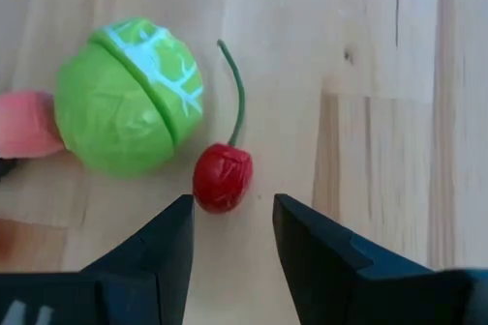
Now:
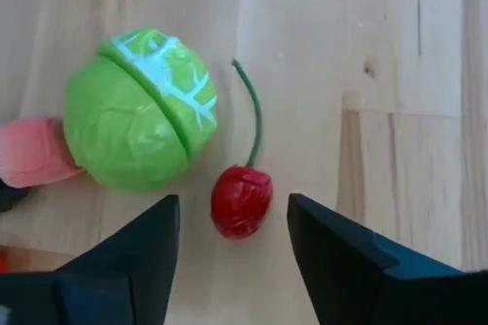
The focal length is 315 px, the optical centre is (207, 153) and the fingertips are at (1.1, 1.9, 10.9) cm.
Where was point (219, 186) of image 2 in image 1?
[201, 162]
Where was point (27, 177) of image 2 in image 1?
[15, 150]
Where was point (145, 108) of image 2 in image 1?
[133, 94]
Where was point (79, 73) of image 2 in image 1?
[70, 60]
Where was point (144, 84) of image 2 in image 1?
[133, 72]
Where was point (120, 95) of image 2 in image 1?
[109, 81]
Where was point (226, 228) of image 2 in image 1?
[206, 203]
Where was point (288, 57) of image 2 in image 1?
[271, 44]
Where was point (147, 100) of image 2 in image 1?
[136, 86]
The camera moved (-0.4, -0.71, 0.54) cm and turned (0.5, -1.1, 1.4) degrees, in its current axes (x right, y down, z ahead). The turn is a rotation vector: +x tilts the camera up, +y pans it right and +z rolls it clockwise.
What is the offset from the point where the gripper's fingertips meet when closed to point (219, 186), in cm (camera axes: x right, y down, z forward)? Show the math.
Match in image 1: (201, 162)
Lens distortion: small
With the camera's turn undone = (201, 162) rotated by (-0.5, 1.1, -1.4) degrees = (207, 165)
Parallax in y = 165 - 186 = -21 px
Pixels from centre = 165 - 153 = 12 px
Depth = (focal length * move down - pixels from centre * move ahead) / parallax = (315 * (-0.71) - 12 * 0.54) / (-21) = (-223.65 - 6.48) / (-21) = -230.13 / (-21) = 11.0 cm
Right of the camera = (x - centre x) * depth / focal length = (219 - 207) * 11.0 / 315 = 0.4 cm
Down from the camera = (y - centre y) * depth / focal length = (186 - 153) * 11.0 / 315 = 1.2 cm
Offset = (right, down, depth) - fingertips = (0.4, 1.2, 11.0) - (1.1, 1.9, 10.9) = (-0.7, -0.7, 0.1) cm
Between the fingers? yes
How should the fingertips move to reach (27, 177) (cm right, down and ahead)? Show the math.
Match in image 1: (15, 150)
Lens distortion: small
With the camera's turn undone = (15, 150) rotated by (-0.5, 1.1, -1.4) degrees = (23, 157)
Parallax in y = 157 - 177 = -20 px
Pixels from centre = 157 - 153 = 4 px
Depth = (focal length * move down - pixels from centre * move ahead) / parallax = (315 * (-0.71) - 4 * 0.54) / (-20) = (-223.65 - 2.16) / (-20) = -225.81 / (-20) = 11.3 cm
Right of the camera = (x - centre x) * depth / focal length = (27 - 207) * 11.3 / 315 = -6.5 cm
Down from the camera = (y - centre y) * depth / focal length = (177 - 153) * 11.3 / 315 = 0.9 cm
Offset = (right, down, depth) - fingertips = (-6.5, 0.9, 11.3) - (1.1, 1.9, 10.9) = (-7.6, -1.0, 0.4) cm
Between the fingers? no
